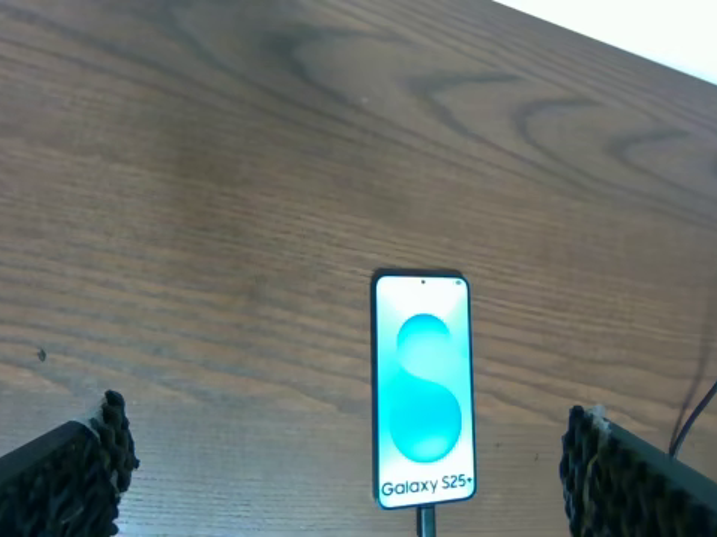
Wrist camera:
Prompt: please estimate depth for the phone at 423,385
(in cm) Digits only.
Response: 33.6

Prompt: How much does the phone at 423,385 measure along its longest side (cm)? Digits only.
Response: 15.8

